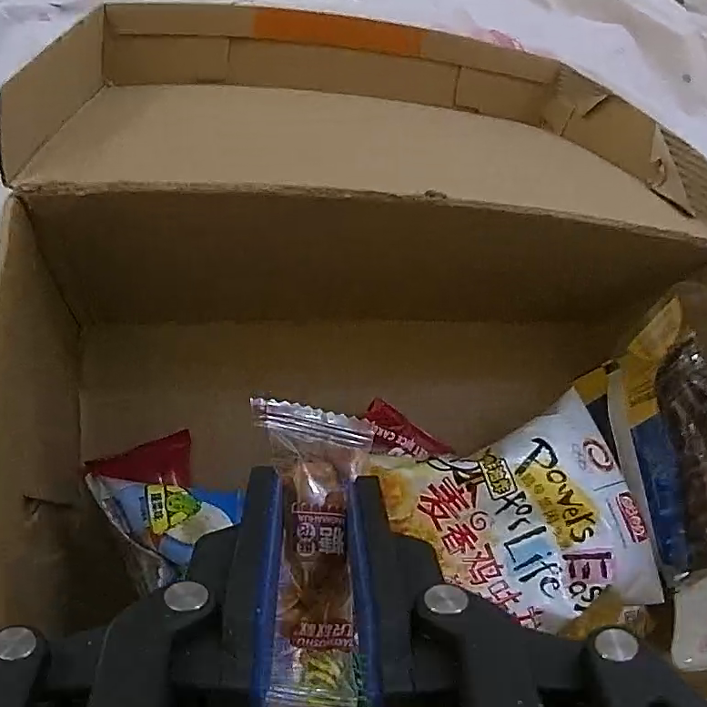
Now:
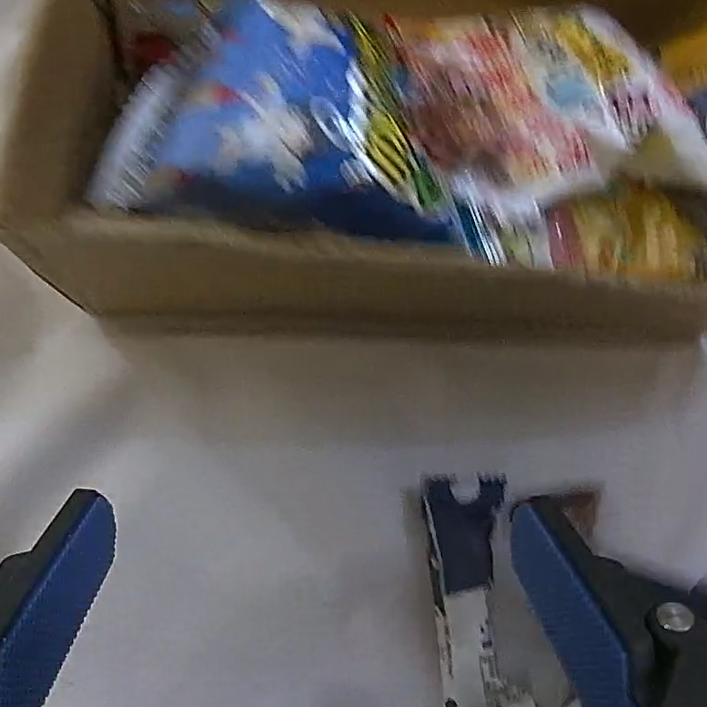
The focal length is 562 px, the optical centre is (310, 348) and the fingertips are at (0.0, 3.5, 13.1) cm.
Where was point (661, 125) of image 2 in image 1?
[614, 583]
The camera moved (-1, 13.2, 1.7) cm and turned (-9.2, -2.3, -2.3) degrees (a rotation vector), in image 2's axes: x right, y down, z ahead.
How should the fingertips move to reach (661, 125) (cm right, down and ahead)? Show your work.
In image 1: (614, 583)
Lens distortion: too large to triangulate
Depth ≈ 14.9 cm
Right of the camera ≈ 11.7 cm
Down from the camera ≈ -7.4 cm
From the fingertips = (right, down, depth) - fingertips = (11.7, -7.4, 14.9) - (0.0, 3.5, 13.1) = (11.7, -10.9, 1.8) cm
If I closed now, would that point be between the fingertips? no
